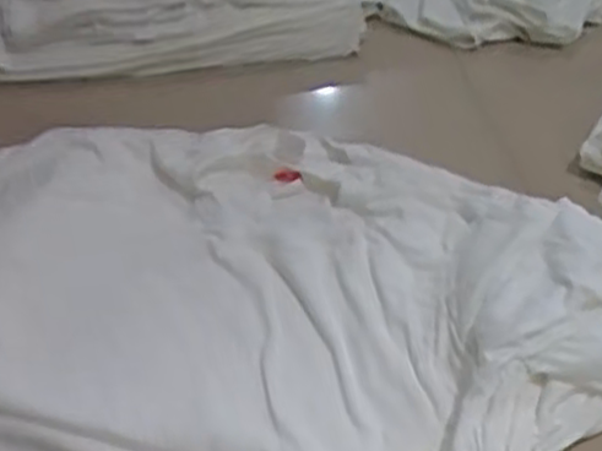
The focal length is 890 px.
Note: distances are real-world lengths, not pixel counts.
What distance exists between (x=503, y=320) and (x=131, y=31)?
74.5cm

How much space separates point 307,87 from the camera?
118.9 centimetres

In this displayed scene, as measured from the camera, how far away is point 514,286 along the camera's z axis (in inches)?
27.18

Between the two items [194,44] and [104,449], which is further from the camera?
[194,44]

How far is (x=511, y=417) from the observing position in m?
0.62

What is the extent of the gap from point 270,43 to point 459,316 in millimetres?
614

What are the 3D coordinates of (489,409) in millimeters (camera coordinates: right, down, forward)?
(133, 130, 614)

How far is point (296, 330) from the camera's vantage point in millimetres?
714

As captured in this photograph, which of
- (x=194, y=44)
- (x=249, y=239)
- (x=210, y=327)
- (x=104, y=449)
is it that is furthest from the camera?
(x=194, y=44)

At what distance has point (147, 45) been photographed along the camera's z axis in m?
1.23

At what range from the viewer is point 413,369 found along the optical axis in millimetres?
678

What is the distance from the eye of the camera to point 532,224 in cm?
75.2

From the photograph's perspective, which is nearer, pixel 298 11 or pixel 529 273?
pixel 529 273

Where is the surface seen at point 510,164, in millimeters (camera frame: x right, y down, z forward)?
(293, -84, 1247)

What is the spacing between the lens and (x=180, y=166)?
872mm

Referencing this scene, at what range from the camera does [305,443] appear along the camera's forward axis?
25.49 inches

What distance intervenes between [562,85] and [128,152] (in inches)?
24.95

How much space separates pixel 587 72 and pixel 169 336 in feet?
2.51

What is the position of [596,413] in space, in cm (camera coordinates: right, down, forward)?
(22.1, 14.0, 65.1)

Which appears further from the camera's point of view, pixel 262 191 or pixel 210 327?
pixel 262 191

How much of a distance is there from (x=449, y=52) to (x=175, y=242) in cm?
55.9

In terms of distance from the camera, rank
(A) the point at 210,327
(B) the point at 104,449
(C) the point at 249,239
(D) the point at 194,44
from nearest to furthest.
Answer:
(B) the point at 104,449 → (A) the point at 210,327 → (C) the point at 249,239 → (D) the point at 194,44

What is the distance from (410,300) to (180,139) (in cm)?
30.9
